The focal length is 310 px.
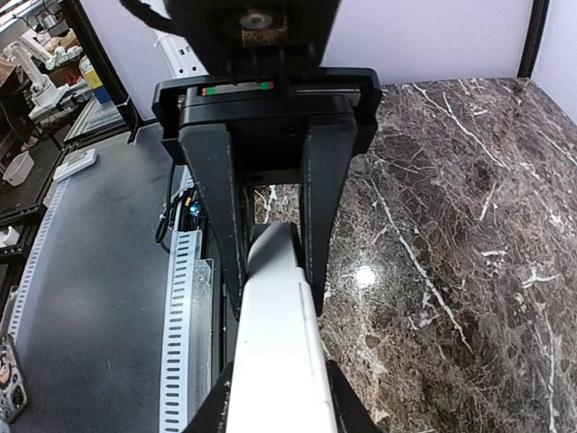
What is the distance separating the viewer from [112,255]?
0.454 metres

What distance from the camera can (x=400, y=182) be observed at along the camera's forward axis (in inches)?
17.15

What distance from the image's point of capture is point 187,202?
483 mm

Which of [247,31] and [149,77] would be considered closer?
[247,31]

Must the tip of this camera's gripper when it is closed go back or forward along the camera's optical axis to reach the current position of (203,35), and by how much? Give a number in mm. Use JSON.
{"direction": "back", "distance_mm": 23}

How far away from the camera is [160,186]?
52.6 cm

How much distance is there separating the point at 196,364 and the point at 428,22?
28.99 inches

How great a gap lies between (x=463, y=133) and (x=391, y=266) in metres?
0.305

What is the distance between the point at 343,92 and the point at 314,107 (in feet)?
0.066

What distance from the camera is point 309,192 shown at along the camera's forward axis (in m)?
0.115

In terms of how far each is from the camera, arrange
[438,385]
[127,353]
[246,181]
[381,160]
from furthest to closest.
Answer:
[381,160] → [127,353] → [438,385] → [246,181]

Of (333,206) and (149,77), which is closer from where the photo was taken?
(333,206)

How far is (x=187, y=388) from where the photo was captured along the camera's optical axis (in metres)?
0.315

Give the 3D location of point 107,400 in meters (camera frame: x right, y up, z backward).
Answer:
(-0.227, -0.240, -0.314)

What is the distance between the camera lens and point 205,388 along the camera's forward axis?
0.311 m

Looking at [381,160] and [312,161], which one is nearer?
[312,161]

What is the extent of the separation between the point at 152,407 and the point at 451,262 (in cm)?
41.2

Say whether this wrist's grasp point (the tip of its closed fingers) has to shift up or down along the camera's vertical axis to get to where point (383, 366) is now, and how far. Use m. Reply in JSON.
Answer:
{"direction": "down", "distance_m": 0.110}

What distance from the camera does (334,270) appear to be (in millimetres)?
377

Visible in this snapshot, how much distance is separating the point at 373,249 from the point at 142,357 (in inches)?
13.03

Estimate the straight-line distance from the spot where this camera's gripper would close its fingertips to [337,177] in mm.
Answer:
74

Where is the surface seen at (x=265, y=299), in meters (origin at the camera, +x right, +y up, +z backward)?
(-0.005, -0.028, -0.102)

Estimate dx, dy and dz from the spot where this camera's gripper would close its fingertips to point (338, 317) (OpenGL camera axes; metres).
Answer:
(0.067, -0.064, -0.247)

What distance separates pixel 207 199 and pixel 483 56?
787 mm

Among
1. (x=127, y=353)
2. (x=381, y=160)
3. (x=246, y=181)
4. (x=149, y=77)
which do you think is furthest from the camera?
(x=149, y=77)

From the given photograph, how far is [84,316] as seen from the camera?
15.55 inches

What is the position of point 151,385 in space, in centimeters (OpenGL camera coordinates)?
(-15.8, -20.8, -32.1)
